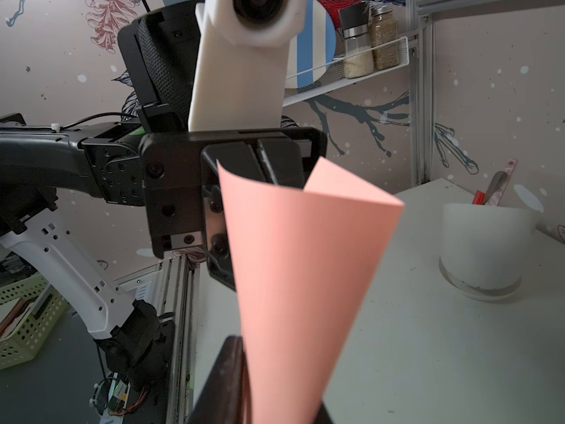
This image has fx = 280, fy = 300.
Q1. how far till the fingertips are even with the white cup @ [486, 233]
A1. Close to 27.2 cm.

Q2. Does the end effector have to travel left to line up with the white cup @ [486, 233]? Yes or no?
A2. no

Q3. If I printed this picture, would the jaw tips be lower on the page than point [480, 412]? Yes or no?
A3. No.

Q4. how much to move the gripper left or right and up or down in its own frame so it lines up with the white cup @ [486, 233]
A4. Move 32.9 cm to the right and 14.2 cm down.

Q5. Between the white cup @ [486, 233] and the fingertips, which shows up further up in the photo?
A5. In the photo, the white cup @ [486, 233] appears further up.

